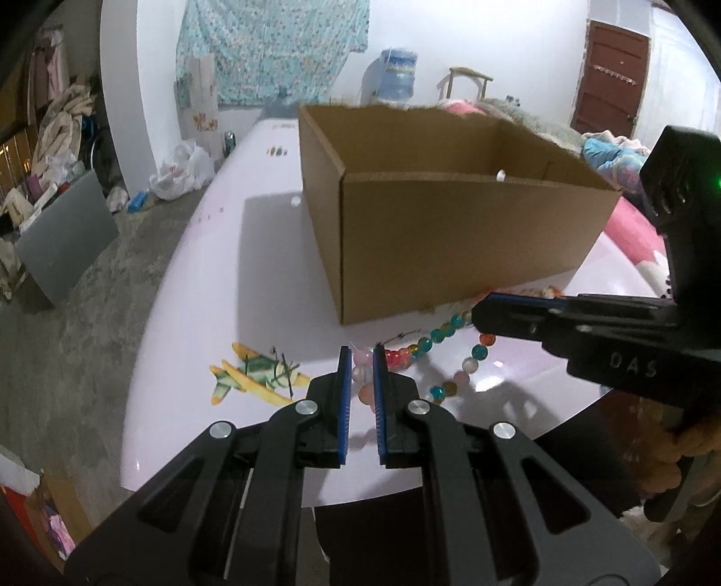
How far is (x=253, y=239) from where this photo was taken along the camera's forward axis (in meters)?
0.259

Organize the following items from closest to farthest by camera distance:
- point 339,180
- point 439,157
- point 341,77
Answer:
point 339,180 < point 439,157 < point 341,77

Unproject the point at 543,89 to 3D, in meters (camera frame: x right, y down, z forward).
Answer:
(1.765, -1.940, 1.733)

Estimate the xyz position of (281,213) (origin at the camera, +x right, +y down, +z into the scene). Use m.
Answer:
(-0.089, -0.084, 0.291)

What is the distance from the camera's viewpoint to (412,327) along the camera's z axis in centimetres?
20.0

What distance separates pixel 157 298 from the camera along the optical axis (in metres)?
0.204

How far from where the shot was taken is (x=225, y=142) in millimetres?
1585

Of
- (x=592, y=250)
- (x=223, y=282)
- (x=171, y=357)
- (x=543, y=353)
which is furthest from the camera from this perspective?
(x=592, y=250)

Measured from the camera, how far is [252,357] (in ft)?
0.571

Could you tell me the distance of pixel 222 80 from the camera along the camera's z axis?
1.328 m

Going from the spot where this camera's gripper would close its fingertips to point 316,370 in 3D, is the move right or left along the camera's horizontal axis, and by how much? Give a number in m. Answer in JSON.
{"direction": "left", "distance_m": 0.029}

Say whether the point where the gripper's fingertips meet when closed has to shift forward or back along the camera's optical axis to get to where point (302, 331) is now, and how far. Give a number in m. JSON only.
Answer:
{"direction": "forward", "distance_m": 0.062}

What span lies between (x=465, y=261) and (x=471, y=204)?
0.049 metres

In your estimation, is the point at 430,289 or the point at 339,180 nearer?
the point at 339,180

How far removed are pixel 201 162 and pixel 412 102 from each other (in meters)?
1.580

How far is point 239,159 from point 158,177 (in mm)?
1258

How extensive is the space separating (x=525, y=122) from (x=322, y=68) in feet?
5.054

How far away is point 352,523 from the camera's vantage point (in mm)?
110

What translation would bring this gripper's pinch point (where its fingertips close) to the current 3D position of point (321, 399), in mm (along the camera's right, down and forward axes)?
(-13, 1, -46)

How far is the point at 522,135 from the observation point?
11.73 inches

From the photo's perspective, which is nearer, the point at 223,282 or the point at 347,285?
the point at 347,285

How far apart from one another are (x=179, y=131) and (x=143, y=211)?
693mm

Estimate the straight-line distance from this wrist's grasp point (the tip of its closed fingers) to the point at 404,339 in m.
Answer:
0.069

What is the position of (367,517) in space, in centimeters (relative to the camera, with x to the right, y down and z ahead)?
(0.3, 12.3, 11.3)

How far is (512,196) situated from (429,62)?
2.194 meters

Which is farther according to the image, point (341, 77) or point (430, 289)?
point (341, 77)

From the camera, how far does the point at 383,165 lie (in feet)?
1.163
